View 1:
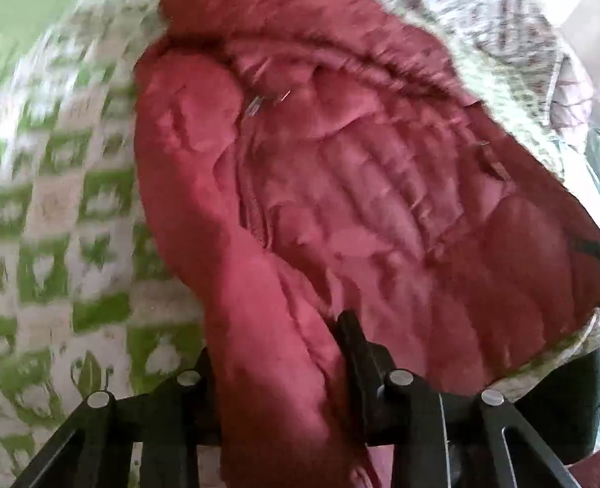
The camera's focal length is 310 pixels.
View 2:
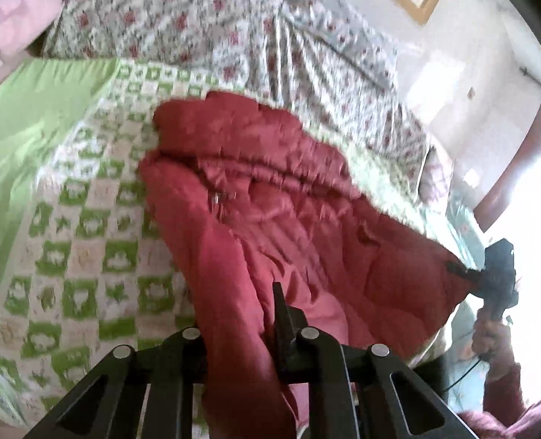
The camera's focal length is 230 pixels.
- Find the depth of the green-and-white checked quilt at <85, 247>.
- I'd say 19.3 centimeters.
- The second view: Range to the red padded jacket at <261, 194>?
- Its depth is about 35.8 centimeters.
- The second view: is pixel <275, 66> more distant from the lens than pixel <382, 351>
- yes
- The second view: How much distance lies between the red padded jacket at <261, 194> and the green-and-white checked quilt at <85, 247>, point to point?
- Looks like 26.0 centimeters.
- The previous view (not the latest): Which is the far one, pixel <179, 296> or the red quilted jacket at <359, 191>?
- The red quilted jacket at <359, 191> is farther.
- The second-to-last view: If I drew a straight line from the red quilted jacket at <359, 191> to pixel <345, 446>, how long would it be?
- 19.0 centimeters or so.
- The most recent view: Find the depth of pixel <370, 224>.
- It's 43.3 centimeters away.
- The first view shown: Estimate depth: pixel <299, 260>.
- The depth is 17.4 centimeters.
